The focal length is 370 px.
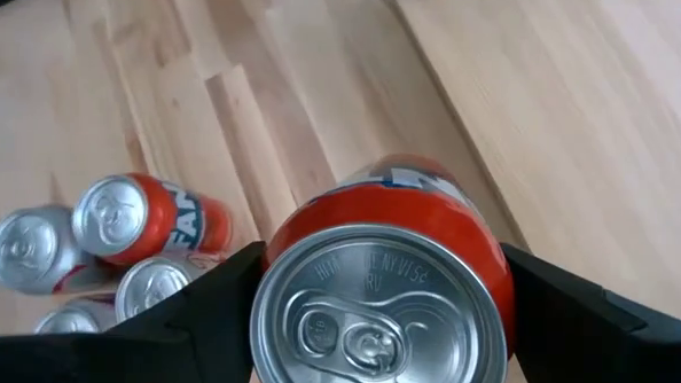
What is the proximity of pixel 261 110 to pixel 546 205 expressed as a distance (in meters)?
0.275

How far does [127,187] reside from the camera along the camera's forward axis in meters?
0.251

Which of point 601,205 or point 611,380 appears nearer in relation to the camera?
point 611,380

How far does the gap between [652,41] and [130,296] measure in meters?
0.420

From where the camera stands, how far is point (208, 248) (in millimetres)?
316

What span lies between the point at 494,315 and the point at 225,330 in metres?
0.054

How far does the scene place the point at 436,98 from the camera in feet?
1.158

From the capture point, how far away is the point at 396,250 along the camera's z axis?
0.241ft

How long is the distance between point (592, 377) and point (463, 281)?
2.8 cm

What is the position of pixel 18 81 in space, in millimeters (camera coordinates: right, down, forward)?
(-376, -128, 444)

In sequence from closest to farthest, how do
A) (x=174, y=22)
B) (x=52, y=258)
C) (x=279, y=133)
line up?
(x=52, y=258) → (x=279, y=133) → (x=174, y=22)

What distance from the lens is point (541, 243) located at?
27.0 centimetres

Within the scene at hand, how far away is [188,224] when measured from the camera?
27.7 cm

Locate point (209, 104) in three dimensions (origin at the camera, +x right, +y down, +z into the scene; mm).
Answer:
(-137, -91, 394)

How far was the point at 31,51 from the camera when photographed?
450 mm

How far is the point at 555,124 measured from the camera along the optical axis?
285 millimetres

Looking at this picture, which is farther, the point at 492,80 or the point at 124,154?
the point at 124,154

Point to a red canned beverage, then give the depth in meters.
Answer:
(378, 297), 0.075 meters
